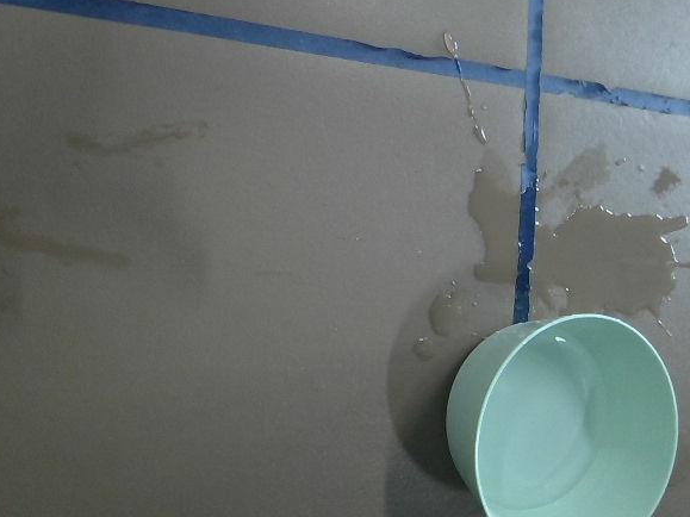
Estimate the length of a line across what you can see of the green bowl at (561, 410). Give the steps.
True size ≈ 11.7 cm
Opposite edges: (447, 415), (676, 415)
Size in the image = 676 - 447 = 229 px
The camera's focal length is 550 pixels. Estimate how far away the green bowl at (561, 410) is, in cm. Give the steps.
Depth = focal length * true size / size in the image = 550 * 11.7 / 229 = 28.1 cm
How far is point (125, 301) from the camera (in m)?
0.244
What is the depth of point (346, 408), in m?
0.274
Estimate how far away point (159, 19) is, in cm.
24.8
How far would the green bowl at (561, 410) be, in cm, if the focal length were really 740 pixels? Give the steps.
Depth = focal length * true size / size in the image = 740 * 11.7 / 229 = 37.8 cm
